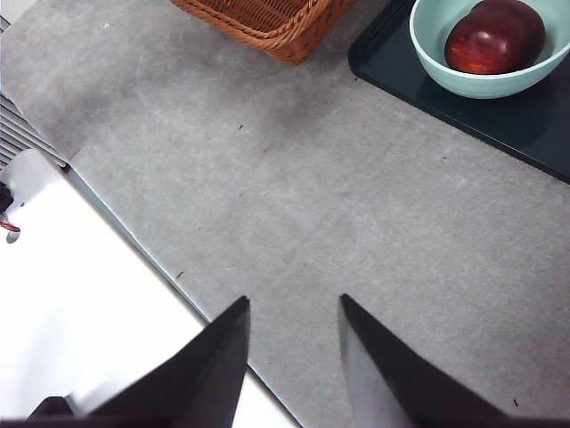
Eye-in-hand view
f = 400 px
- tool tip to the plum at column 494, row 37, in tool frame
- right by 145 mm, up by 84 mm, forward by 211 mm
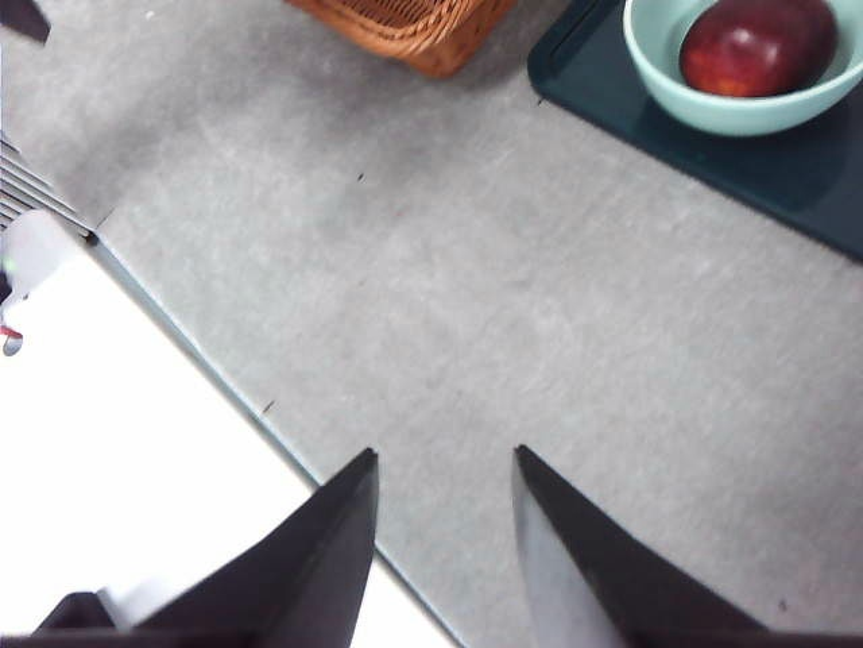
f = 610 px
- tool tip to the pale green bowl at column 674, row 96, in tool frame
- right by 107 mm, up by 67 mm, forward by 197 mm
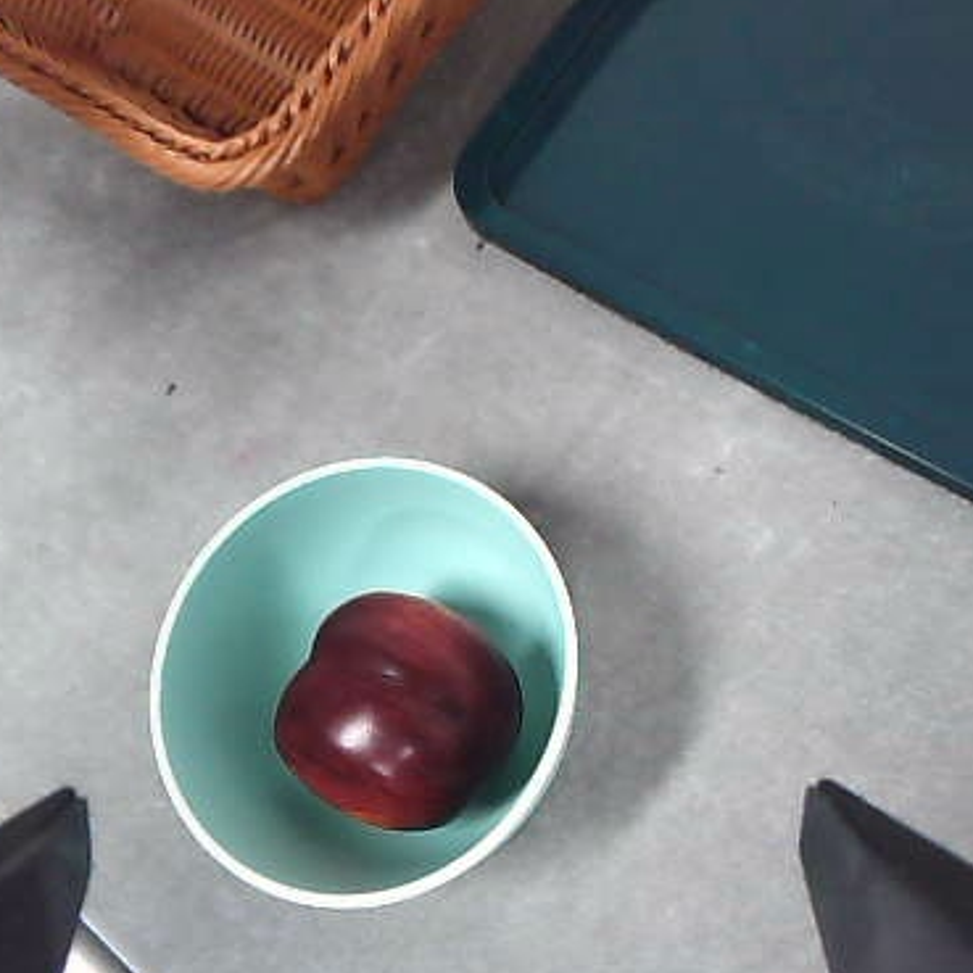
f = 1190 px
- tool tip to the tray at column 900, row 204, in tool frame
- right by 138 mm, up by 36 mm, forward by 273 mm
